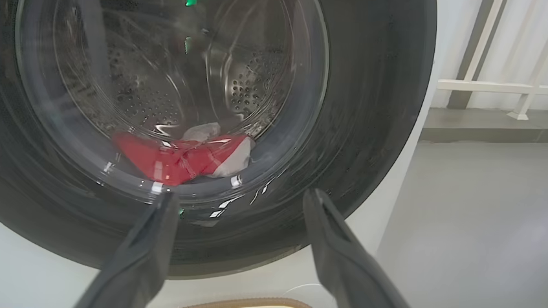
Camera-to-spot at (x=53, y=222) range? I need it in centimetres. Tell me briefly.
Looks like 32.3 centimeters.
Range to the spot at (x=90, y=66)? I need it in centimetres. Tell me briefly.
About 34.2 centimeters from the camera.
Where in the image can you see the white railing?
(x=536, y=90)
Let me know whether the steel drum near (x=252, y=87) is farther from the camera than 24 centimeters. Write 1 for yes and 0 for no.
1
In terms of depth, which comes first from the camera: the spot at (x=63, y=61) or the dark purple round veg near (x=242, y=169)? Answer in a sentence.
I can't find the dark purple round veg in this picture.
